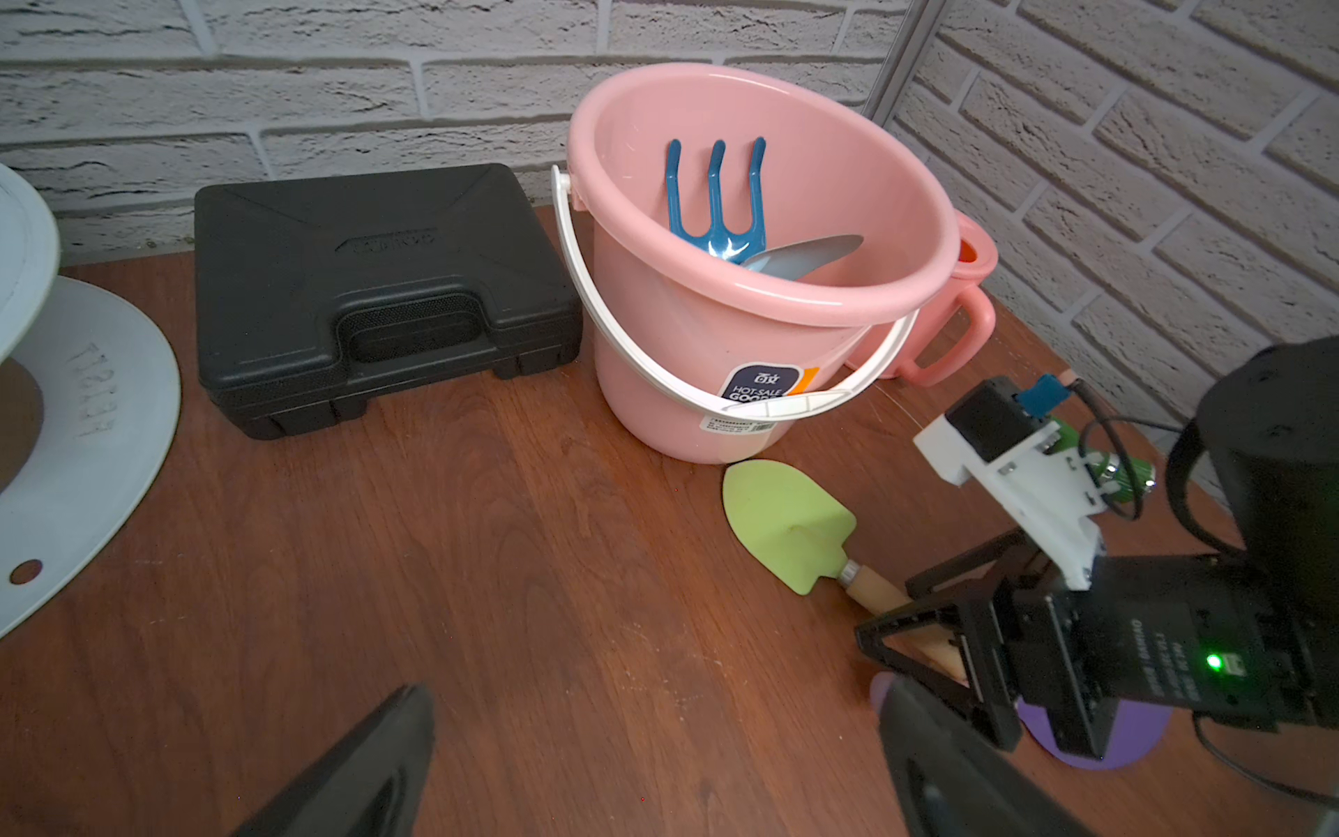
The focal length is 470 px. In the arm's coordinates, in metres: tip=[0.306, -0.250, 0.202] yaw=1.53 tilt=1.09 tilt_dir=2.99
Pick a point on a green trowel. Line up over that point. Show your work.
Green trowel: pixel (785, 520)
Where the gripper would land: (588, 745)
Gap right in the picture ~ 0.134 m
Gap up in the picture ~ 0.132 m
Picture right, in the arm's axes = (cos(yaw), sin(yaw)) = (cos(1.53), sin(1.53)) = (0.041, 0.999)
Picture up, in the arm's axes = (-sin(yaw), cos(yaw)) = (-0.999, 0.041)
Move = gap right * picture right + gap up * picture up = 0.134 * (0.041, 0.999) + 0.132 * (-0.999, 0.041) = (-0.126, 0.139) m
New position = tip + move = (0.306, -0.250) + (-0.126, 0.139) = (0.180, -0.111) m
Distance to move = sqrt((-0.126)**2 + 0.139**2) = 0.188 m
Lined up to begin with (within 0.02 m)? 0.188 >= 0.02, so no
